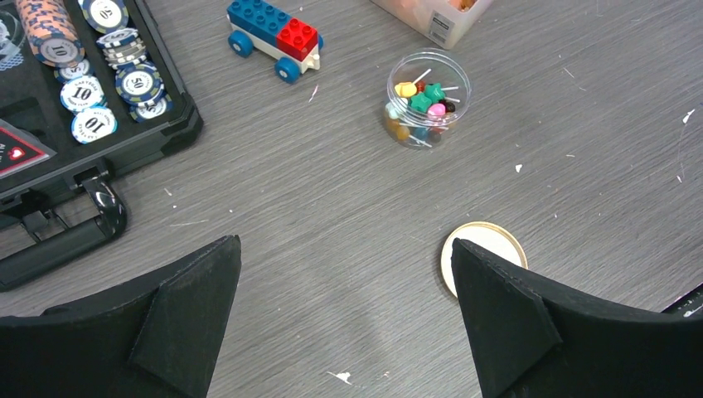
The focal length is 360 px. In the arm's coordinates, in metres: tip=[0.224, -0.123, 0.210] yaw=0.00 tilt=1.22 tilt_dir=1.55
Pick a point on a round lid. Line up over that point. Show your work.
Round lid: pixel (482, 232)
Spot straight below the gripper: (336, 293)
Error right in the picture ~ 0.146 m
Error up in the picture ~ 0.059 m
Picture right, in the arm's axes = (cos(yaw), sin(yaw)) = (cos(0.00), sin(0.00)) = (1.000, 0.000)
Picture up, in the arm's axes = (-sin(yaw), cos(yaw)) = (0.000, 1.000)
Move = error right * picture right + error up * picture up = 0.146 * (1.000, 0.000) + 0.059 * (0.000, 1.000) = (0.146, 0.059) m
Target = tip + move = (0.224, -0.123) + (0.146, 0.059) = (0.370, -0.064) m
Distance to move = sqrt(0.146**2 + 0.059**2) = 0.157 m
Lined up already (within 0.02 m)? 0.157 >= 0.02, so no
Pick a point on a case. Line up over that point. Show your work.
Case: pixel (79, 172)
Spot straight below the gripper: (336, 293)
Error right in the picture ~ -0.227 m
Error up in the picture ~ 0.097 m
Picture right, in the arm's axes = (cos(yaw), sin(yaw)) = (cos(0.00), sin(0.00)) = (1.000, 0.000)
Picture up, in the arm's axes = (-sin(yaw), cos(yaw)) = (0.000, 1.000)
Move = error right * picture right + error up * picture up = -0.227 * (1.000, 0.000) + 0.097 * (0.000, 1.000) = (-0.227, 0.097) m
Target = tip + move = (0.224, -0.123) + (-0.227, 0.097) = (-0.003, -0.026) m
Distance to move = sqrt((-0.227)**2 + 0.097**2) = 0.247 m
Lined up already (within 0.02 m)? 0.247 >= 0.02, so no
